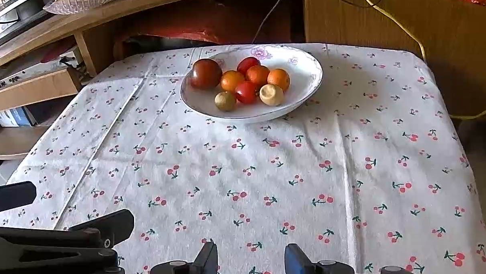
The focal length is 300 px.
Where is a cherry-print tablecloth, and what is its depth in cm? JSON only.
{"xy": [271, 176], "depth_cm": 29.5}
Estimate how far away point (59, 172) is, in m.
0.34
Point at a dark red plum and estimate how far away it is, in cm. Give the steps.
Position in the image: (206, 74)
Edges: (191, 71), (220, 78)
Apparent size = sqrt((220 - 191)^2 + (78 - 71)^2) = 30 px
Real size ≈ 3.9 cm
Distance = focal length * real size / apparent size = 300 * 3.9 / 30 = 39.0 cm
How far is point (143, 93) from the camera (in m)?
0.44
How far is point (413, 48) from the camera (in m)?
0.41
